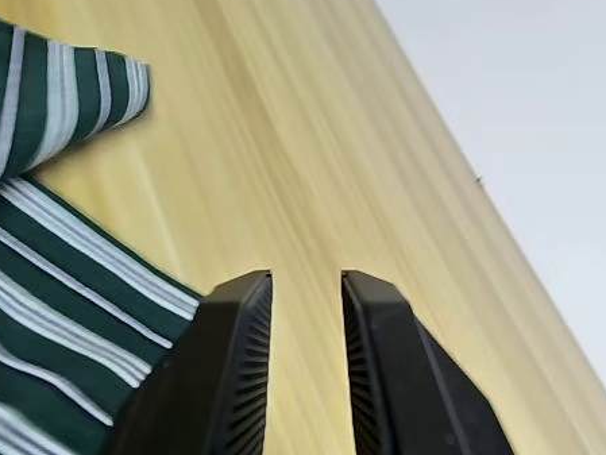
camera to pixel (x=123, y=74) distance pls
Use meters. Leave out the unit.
0.219
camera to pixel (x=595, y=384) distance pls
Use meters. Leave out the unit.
0.598
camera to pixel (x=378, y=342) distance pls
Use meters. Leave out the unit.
0.067
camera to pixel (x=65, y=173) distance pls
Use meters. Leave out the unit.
0.180
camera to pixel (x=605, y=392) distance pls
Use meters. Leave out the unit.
0.611
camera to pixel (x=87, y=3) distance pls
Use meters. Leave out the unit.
0.249
